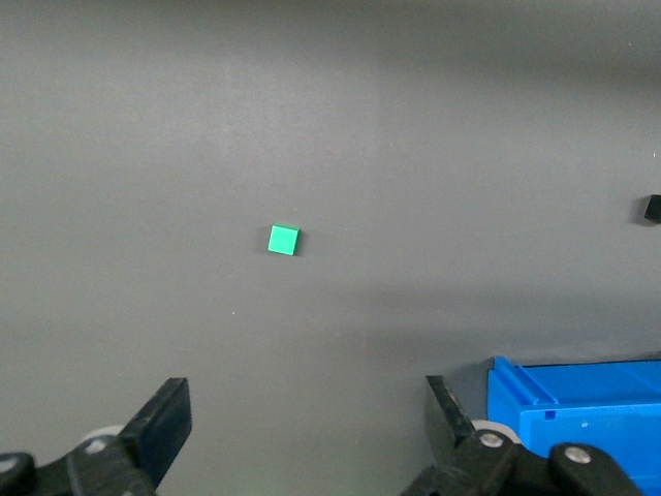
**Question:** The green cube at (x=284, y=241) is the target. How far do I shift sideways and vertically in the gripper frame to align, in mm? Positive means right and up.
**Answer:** [-59, 43]

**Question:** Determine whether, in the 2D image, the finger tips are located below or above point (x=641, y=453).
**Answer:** above

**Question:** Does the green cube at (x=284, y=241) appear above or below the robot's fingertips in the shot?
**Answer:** above

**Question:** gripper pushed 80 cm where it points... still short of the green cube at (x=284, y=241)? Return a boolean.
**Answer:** false

